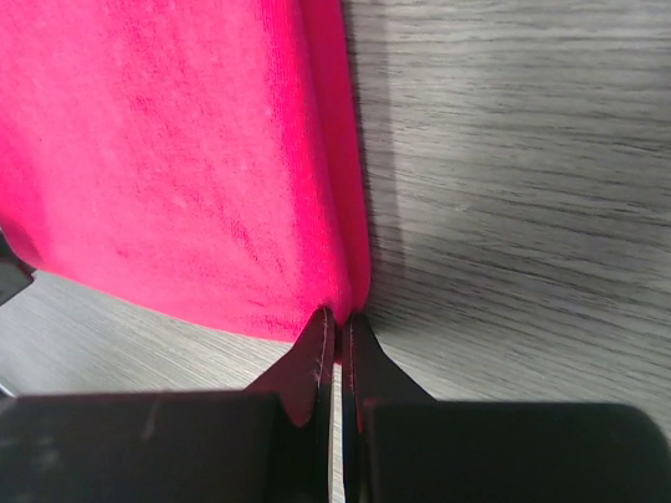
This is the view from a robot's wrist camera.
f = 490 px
Between the spot at pixel <625, 42> and the spot at pixel <541, 360>, the more distant from the lens is the spot at pixel <541, 360>.
The camera sees the spot at pixel <630, 30> at a depth of 8.3 centimeters.
The camera is separated from the spot at pixel <608, 375> by 11.0 centimeters.
Of the spot at pixel <168, 399> and the spot at pixel <55, 132>, the camera is farther from the spot at pixel <55, 132>.
The depth of the spot at pixel <349, 85> is 11.7 centimeters.
Straight-line distance, the spot at pixel <55, 132> to the spot at pixel <541, 360>: 18.0 centimeters.
